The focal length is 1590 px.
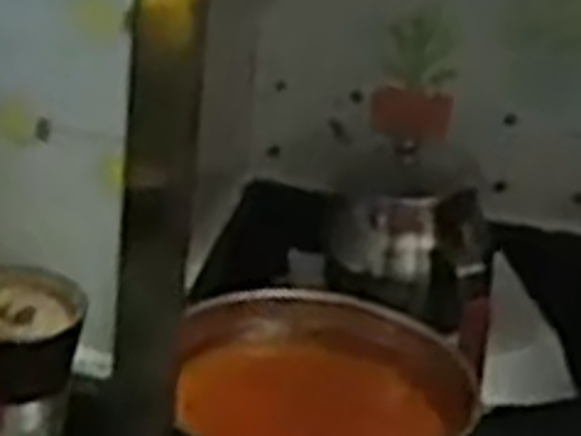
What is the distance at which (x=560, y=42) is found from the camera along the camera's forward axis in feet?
3.20

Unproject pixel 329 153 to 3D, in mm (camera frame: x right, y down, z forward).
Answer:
(25, -43, 1063)

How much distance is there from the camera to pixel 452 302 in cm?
90.5

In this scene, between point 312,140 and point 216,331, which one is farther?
point 312,140

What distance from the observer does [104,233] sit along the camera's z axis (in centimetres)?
82.8

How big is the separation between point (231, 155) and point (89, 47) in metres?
0.32

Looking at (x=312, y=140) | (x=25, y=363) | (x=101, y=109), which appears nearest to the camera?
(x=25, y=363)

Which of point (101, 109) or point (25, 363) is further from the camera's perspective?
point (101, 109)

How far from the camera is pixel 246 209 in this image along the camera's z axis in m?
1.08

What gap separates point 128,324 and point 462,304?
0.20m

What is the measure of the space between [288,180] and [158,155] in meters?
0.33

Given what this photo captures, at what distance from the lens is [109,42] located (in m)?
0.78

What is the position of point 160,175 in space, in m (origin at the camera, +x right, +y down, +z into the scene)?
(-0.062, -0.021, 0.761)

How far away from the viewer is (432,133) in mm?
1086

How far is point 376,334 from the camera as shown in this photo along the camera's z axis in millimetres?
903

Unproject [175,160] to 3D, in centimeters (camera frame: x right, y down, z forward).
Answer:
(-5.4, -2.7, 75.3)

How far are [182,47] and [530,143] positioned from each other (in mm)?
394

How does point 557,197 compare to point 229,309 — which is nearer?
point 229,309

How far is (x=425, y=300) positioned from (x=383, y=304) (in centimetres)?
2.4

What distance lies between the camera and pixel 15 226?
84.0cm

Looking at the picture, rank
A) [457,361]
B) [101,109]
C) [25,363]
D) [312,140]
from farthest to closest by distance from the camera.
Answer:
[312,140] → [457,361] → [101,109] → [25,363]

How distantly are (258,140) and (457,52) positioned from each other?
0.15 m

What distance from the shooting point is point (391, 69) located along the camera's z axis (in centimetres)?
105.5
